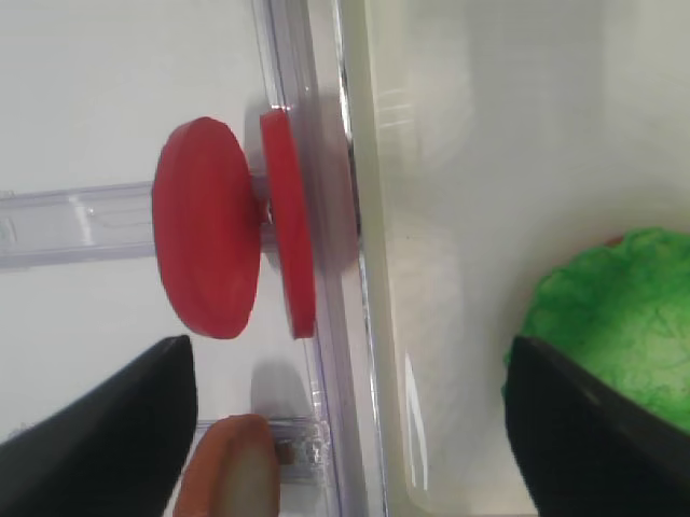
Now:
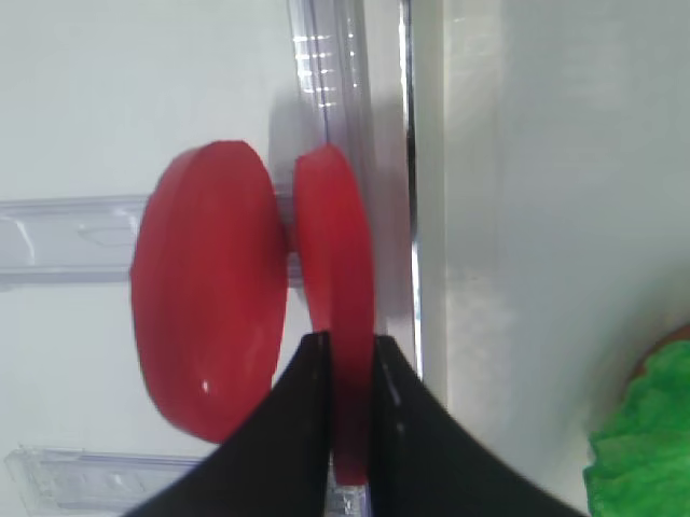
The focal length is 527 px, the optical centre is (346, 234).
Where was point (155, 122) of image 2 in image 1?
[155, 122]
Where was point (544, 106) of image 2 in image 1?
[444, 99]
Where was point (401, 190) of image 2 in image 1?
[345, 167]
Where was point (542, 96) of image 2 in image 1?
[441, 92]
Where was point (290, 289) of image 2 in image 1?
[262, 253]
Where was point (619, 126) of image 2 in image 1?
[497, 111]
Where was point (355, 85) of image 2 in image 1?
[307, 88]
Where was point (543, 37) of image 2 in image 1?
[438, 49]
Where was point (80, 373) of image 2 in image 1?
[83, 345]
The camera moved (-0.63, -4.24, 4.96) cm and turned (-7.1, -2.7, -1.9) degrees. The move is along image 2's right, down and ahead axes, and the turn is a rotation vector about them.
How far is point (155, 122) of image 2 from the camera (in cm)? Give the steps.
Same point in image 1: (155, 122)
Lens distortion: small
Corrected for the turn = (155, 122) rotated by (7.1, 2.7, 1.9) degrees = (181, 48)
Shift in y = 48 - 122 = -74 px
Pixels from centre = 48 - 234 = -186 px
Depth = (focal length · move down - pixels from centre · move ahead) / shift = (527 · (-4.24) - (-186) · 4.96) / (-74) = (-2234.48 - (-922.56)) / (-74) = -1311.92 / (-74) = 17.7 cm
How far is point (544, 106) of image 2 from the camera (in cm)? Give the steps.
Same point in image 1: (444, 99)
Lens distortion: small
Corrected for the turn = (444, 99) rotated by (7.1, 2.7, 1.9) degrees = (480, 29)
Shift in y = 29 - 106 = -77 px
Pixels from centre = 29 - 234 = -205 px
Depth = (focal length · move down - pixels from centre · move ahead) / shift = (527 · (-4.24) - (-205) · 4.96) / (-77) = (-2234.48 - (-1016.8)) / (-77) = -1217.68 / (-77) = 15.8 cm
